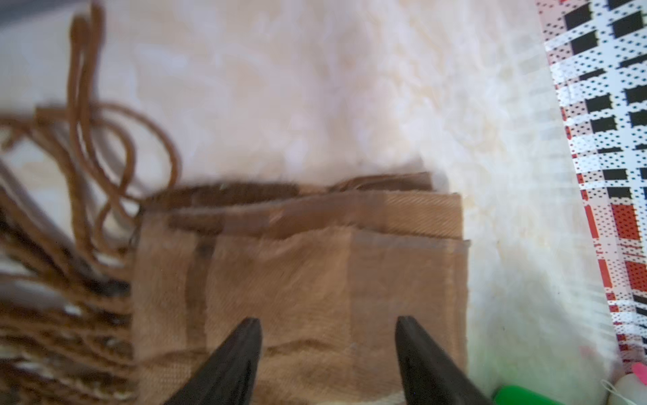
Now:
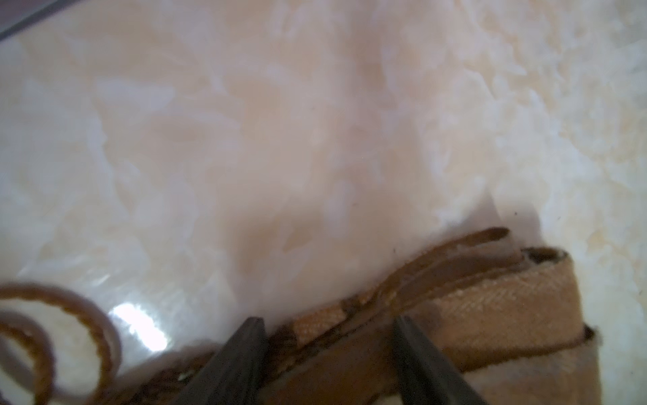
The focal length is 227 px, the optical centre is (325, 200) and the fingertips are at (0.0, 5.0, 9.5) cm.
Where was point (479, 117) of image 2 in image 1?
[391, 109]
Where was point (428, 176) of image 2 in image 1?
[356, 142]
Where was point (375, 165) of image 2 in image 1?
[322, 129]
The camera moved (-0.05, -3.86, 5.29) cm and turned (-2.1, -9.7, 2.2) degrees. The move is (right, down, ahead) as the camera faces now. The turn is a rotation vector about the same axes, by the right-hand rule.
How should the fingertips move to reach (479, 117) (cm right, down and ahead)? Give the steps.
Same point in image 1: (391, 109)
Lens distortion: small
Without the rotation = (391, 109) rotated by (2.1, 9.7, -2.2) degrees = (433, 89)
Shift in x = 433 − 479 = -46 px
Pixels from centre = 433 − 325 = 108 px
Depth = (focal length × move right − pixels from centre × move ahead) ÷ shift = (227 × (-0.05) − 108 × 5.29) ÷ (-46) = (-11.35 − 571.32) ÷ (-46) = -582.67 ÷ (-46) = 12.7 cm
Right of the camera ≈ 8.6 cm
Down from the camera ≈ -4.3 cm
From the fingertips = (right, down, depth) − fingertips = (8.6, -4.3, 12.7) − (0.0, 5.0, 9.5) = (8.6, -9.3, 3.2) cm
If I closed now, would that point be between the fingertips? no
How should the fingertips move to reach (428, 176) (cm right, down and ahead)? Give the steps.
Same point in image 1: (356, 142)
Lens distortion: small, but non-square pixels can throw off triangulation
Estimated depth ≈ 11.8 cm
Right of the camera = (x − centre x) × depth ÷ focal length = (428 − 325) × 11.8 ÷ 227 = 5.4 cm
Down from the camera = (y − centre y) × depth ÷ focal length = (176 − 200) × 11.8 ÷ 227 = -1.2 cm
From the fingertips = (right, down, depth) − fingertips = (5.4, -1.2, 11.8) − (0.0, 5.0, 9.5) = (5.4, -6.2, 2.3) cm
If I closed now, would that point be between the fingertips? no
